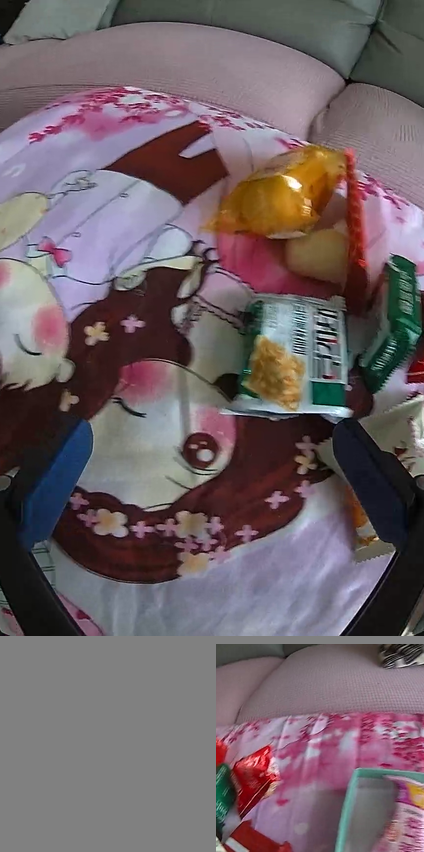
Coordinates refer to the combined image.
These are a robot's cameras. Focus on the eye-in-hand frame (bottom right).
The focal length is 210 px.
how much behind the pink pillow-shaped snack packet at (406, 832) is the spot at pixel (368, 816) Roughly 5.6 centimeters
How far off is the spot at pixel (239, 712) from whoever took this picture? Roughly 51.9 centimeters
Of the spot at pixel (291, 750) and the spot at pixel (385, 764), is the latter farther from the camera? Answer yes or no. No
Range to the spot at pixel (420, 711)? Roughly 35.6 centimeters
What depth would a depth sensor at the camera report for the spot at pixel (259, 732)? Roughly 35.4 centimeters
